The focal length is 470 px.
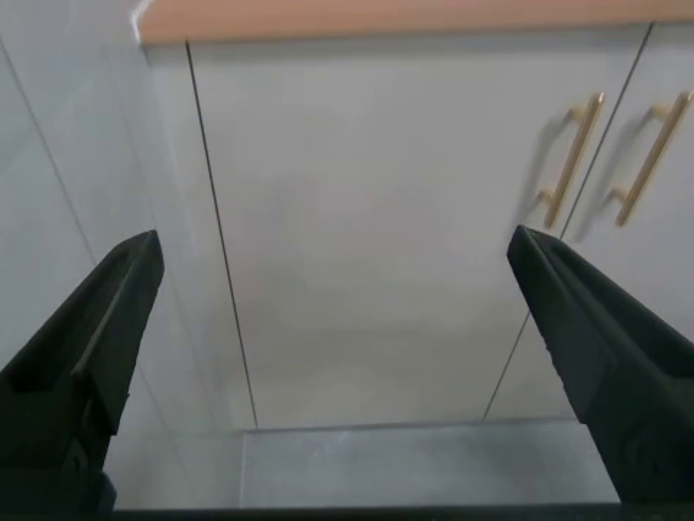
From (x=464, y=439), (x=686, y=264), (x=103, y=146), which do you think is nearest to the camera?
(x=103, y=146)

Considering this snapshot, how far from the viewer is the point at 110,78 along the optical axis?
0.322m

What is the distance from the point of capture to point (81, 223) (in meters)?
0.274

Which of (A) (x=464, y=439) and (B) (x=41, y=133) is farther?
(A) (x=464, y=439)

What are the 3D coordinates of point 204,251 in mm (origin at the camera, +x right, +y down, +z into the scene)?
(-167, -11, 539)

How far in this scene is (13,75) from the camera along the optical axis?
21.7 cm

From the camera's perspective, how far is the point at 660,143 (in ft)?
1.603

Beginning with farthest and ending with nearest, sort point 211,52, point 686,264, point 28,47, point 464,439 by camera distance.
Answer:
point 464,439 → point 686,264 → point 211,52 → point 28,47

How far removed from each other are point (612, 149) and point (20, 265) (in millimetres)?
539

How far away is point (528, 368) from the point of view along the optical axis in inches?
30.80

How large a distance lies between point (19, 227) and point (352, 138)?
31.6cm

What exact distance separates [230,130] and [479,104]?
23.7 cm

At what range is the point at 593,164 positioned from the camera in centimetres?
52.3

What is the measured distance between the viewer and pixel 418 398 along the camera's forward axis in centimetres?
82.0

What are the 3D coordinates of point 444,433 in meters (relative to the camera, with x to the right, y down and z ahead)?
(0.188, 0.336, 0.928)

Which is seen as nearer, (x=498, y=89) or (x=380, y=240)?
(x=498, y=89)

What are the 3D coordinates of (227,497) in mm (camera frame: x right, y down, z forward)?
(-184, 364, 702)

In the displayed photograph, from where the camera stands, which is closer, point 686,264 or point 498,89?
point 498,89

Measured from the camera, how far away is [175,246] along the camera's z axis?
1.500 ft

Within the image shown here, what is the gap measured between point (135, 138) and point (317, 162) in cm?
18.2

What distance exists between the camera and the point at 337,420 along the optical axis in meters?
0.851

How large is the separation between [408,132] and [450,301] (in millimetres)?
267

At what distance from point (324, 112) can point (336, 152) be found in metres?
0.045
